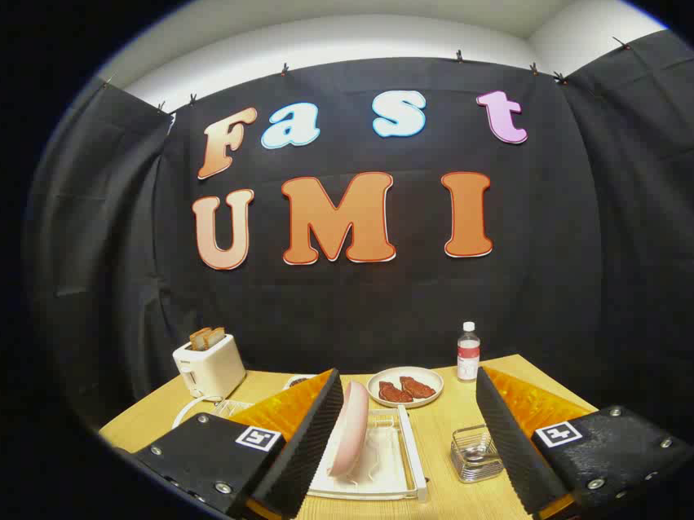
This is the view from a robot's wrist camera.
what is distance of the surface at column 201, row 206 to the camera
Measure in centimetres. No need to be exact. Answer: Close to 87 cm.
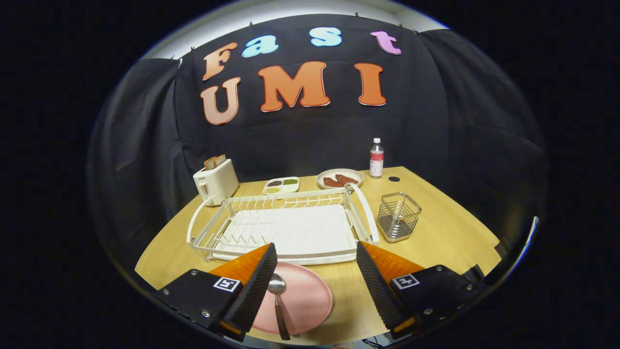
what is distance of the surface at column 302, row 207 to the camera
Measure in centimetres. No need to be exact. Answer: Close to 50 cm.
